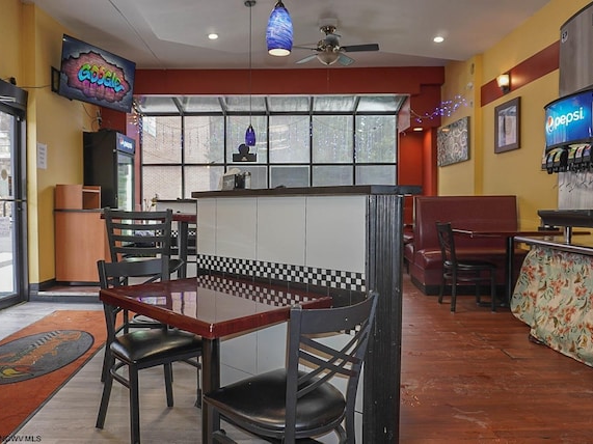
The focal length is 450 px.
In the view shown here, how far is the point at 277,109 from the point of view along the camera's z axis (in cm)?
929

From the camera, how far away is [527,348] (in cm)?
366

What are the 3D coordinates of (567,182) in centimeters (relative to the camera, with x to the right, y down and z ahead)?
(281, -41, 473)

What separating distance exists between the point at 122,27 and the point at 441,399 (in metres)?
6.11

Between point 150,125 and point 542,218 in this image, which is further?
point 150,125

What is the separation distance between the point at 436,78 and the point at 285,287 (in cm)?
721

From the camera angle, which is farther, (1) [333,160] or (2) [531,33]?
(1) [333,160]

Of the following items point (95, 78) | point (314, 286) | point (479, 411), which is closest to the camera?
point (314, 286)

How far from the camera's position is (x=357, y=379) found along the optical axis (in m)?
1.51

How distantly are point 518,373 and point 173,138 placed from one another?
26.2 feet

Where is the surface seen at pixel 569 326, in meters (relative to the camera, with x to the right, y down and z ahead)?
(2.04, 0.78, 3.40)

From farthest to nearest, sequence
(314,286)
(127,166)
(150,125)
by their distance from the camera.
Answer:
(150,125) → (127,166) → (314,286)

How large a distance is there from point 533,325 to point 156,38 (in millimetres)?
6112

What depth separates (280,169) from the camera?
9416 millimetres

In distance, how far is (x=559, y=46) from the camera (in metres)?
5.00

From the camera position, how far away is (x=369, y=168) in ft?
30.9

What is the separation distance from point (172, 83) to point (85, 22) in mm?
2267

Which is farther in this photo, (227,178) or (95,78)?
(95,78)

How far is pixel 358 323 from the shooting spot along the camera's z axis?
1.41 meters

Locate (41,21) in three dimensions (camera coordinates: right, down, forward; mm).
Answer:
(-3222, -2533, 5560)

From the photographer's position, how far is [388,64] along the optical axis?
8063 millimetres

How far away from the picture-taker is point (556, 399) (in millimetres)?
2683

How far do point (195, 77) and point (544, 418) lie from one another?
297 inches
